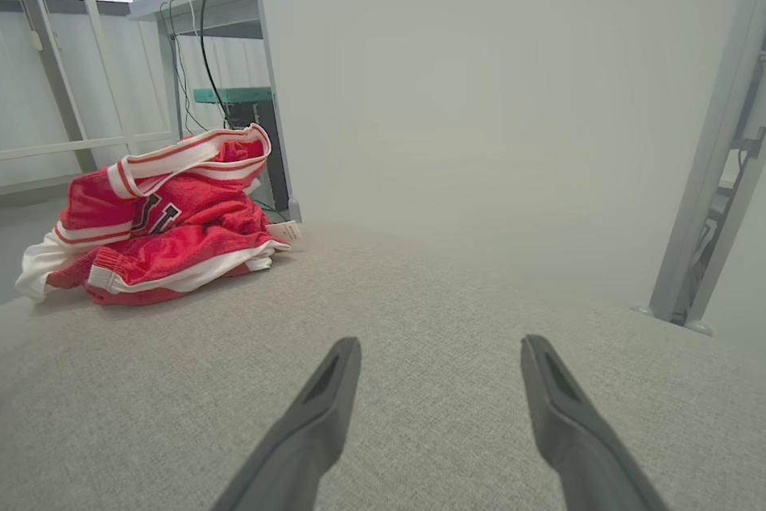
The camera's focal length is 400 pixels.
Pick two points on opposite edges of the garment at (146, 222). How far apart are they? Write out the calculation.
Actual size ≈ 11.7 cm
Endpoints: (126, 157), (170, 300)
Size in the image = √((170 − 126)² + (300 − 157)²) = 150 px
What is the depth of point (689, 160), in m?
0.495
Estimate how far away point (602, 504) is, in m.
0.062
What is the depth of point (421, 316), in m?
0.306
